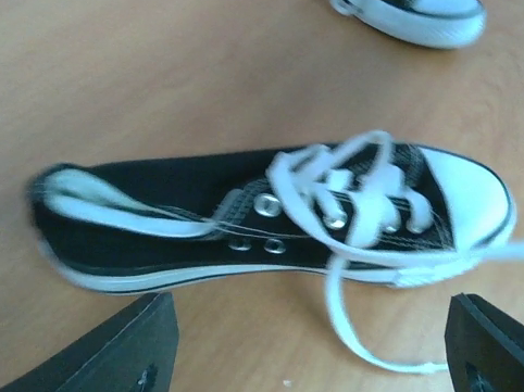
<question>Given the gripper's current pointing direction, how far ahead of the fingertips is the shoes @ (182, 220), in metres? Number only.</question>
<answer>0.090</answer>
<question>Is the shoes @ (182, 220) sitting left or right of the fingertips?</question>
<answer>left</answer>
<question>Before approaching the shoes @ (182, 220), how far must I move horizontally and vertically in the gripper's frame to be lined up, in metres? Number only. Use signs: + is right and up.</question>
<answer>[-0.058, -0.030]</answer>
